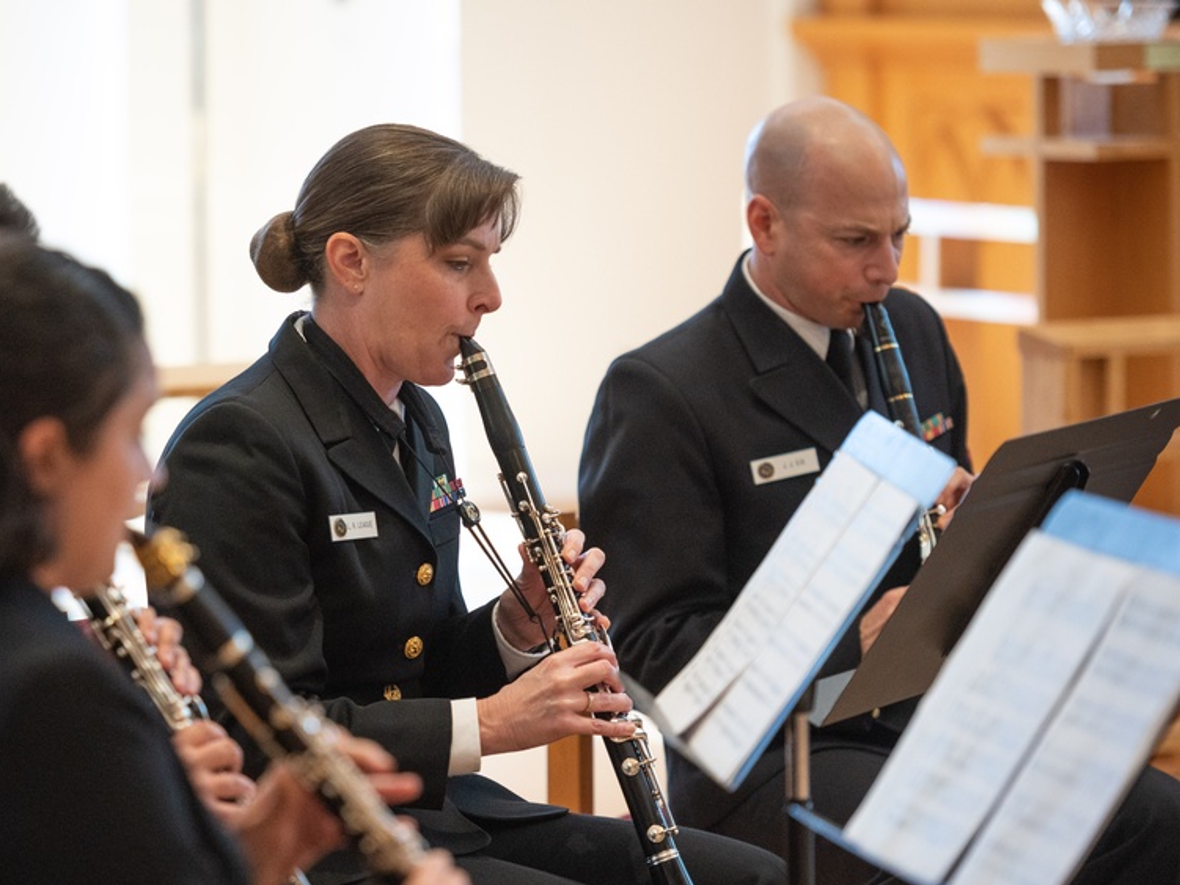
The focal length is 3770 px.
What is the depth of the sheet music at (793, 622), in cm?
340.4
